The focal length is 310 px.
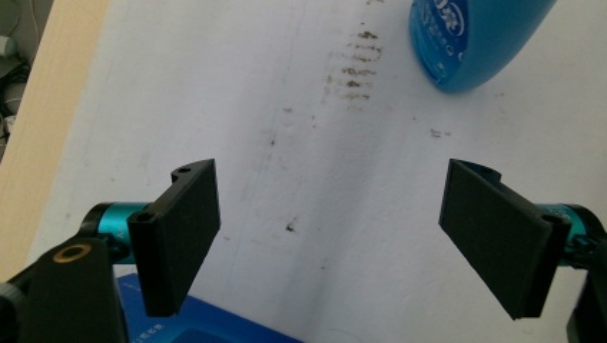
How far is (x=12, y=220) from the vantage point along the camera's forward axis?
33.1cm

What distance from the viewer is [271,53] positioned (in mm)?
284

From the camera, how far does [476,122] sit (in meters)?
0.252

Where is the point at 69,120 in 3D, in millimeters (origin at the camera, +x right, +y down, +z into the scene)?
(-255, -55, 335)

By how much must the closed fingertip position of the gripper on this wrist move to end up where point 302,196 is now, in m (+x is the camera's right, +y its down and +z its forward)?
(-0.010, 0.014, 0.155)

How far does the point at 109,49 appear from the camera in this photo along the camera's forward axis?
312 millimetres

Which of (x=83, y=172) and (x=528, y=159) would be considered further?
(x=83, y=172)

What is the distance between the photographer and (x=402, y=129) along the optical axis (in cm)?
26.0

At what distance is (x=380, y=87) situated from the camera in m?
0.266

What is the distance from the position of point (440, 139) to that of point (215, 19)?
23.4 cm

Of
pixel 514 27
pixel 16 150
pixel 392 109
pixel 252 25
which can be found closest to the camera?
pixel 514 27

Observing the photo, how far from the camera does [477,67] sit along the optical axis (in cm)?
20.2

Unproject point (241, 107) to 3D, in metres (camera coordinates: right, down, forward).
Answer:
(-0.057, -0.058, 0.285)

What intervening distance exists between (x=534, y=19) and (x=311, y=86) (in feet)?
0.530

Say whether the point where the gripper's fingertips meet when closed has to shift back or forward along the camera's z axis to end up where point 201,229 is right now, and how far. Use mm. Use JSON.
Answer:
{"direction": "back", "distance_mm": 20}

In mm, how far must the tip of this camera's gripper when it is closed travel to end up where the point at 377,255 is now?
163

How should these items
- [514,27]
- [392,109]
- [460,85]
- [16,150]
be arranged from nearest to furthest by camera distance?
[514,27], [460,85], [392,109], [16,150]

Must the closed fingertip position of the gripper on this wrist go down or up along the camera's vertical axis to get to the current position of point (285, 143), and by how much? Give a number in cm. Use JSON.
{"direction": "up", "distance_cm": 3.2}

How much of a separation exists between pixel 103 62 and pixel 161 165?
126 millimetres

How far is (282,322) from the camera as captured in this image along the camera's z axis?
0.262 meters

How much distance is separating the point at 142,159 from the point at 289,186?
0.147 meters

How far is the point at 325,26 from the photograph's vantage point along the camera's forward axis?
0.278 metres

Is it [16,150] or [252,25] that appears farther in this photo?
[16,150]

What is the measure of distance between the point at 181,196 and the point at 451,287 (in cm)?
23.8

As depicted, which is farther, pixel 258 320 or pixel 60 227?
pixel 60 227

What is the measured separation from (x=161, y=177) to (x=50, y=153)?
14.8 centimetres

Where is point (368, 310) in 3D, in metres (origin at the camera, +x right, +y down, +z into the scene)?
(0.053, 0.114, 0.253)
